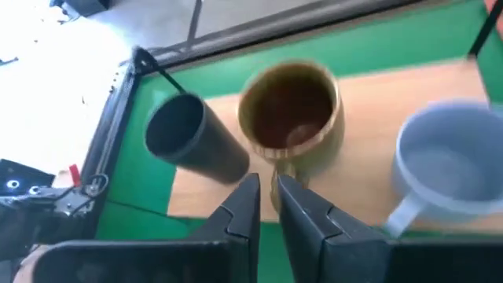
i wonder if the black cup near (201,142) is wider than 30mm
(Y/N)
Y.
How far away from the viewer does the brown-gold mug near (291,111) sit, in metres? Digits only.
0.305
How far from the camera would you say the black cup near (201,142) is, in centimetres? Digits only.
25.0
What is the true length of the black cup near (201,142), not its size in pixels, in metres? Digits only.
0.129
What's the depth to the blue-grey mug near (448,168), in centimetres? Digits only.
25.7
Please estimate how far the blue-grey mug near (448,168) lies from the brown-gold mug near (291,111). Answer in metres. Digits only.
0.172
